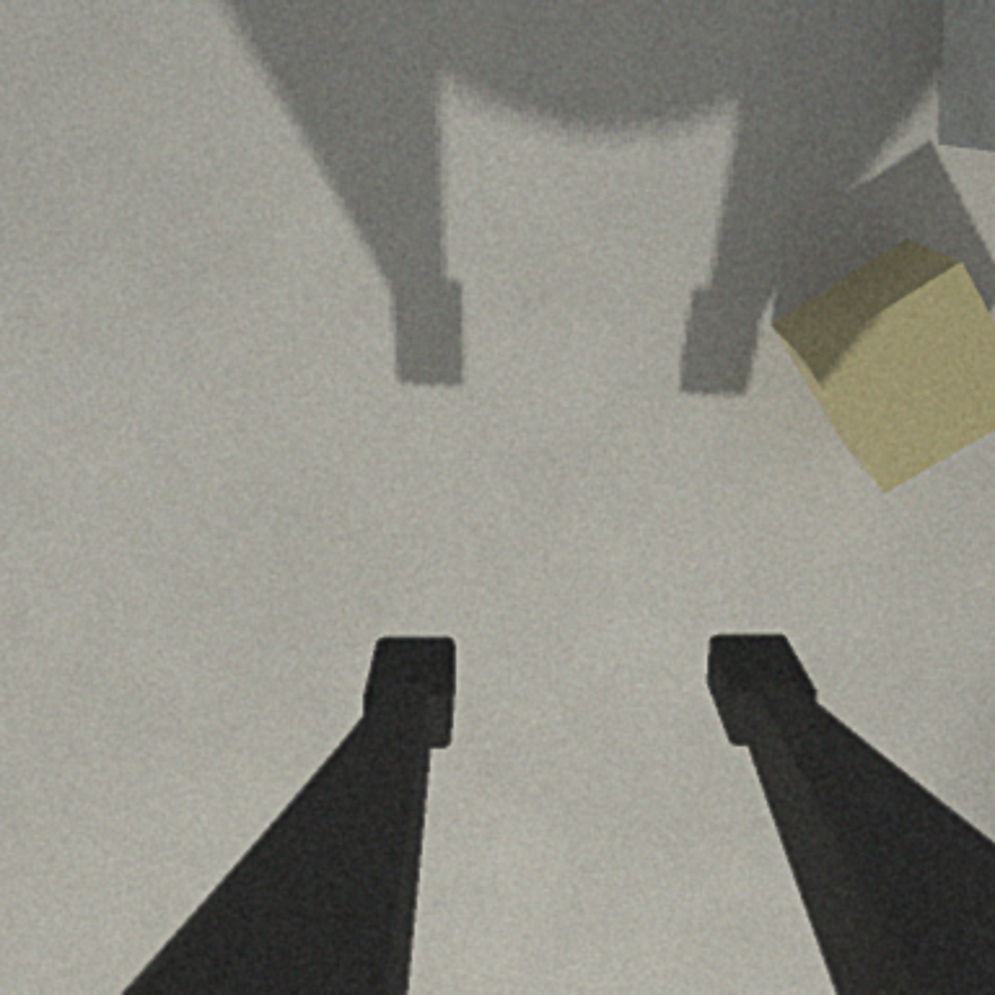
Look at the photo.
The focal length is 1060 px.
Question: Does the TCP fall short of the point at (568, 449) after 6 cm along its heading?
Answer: No.

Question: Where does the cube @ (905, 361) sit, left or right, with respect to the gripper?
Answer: Right.

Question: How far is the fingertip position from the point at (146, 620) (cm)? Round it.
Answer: 9 cm.

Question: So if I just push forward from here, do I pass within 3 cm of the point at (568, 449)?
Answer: Yes.

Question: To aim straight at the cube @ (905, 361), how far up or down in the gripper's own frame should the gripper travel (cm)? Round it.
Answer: Up 3 cm.

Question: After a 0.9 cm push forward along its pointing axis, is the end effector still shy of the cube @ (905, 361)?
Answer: Yes.

